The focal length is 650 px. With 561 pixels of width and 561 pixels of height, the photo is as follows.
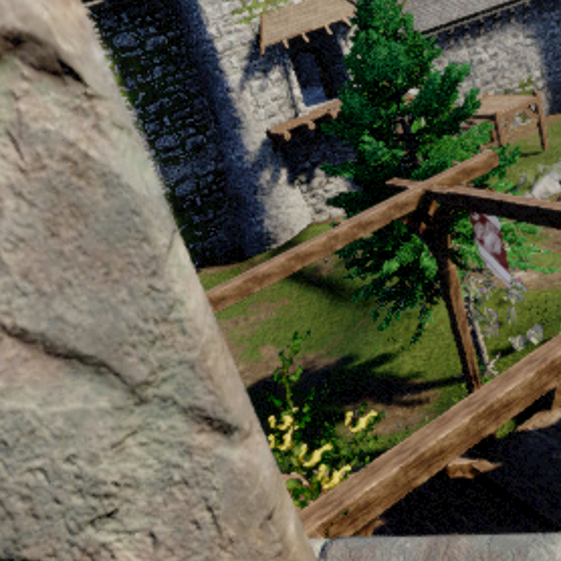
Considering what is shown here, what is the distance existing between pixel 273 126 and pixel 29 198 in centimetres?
3175

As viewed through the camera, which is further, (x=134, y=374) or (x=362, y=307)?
(x=362, y=307)

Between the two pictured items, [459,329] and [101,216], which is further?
[459,329]

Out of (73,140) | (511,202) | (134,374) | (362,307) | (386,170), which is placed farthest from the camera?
(362,307)

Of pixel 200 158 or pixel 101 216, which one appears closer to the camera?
pixel 101 216

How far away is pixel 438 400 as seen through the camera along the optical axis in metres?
17.7

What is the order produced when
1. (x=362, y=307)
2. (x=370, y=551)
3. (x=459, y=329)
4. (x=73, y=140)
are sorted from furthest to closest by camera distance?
(x=362, y=307) > (x=459, y=329) > (x=370, y=551) > (x=73, y=140)

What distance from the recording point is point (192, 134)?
32.9m

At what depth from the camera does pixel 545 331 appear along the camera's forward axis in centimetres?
1888

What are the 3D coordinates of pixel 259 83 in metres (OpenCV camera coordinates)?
(-0.91, -9.40, 30.66)

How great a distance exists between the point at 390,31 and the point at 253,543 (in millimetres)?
15120

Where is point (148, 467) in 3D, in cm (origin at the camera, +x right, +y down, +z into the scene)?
(-14, 20, 72)

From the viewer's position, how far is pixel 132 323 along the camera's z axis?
0.68 m

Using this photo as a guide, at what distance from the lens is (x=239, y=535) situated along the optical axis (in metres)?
0.80

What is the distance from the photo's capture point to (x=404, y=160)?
51.9 ft

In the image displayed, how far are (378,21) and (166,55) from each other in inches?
758

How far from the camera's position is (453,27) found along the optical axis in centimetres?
3590

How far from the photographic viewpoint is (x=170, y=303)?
27.2 inches

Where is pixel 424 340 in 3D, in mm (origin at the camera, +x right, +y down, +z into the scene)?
(4710, 1896, 20564)

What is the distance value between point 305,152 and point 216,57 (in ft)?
21.3

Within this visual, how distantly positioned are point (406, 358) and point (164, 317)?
65.6 ft

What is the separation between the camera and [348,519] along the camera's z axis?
18.7ft

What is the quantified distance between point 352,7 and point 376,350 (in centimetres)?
1879
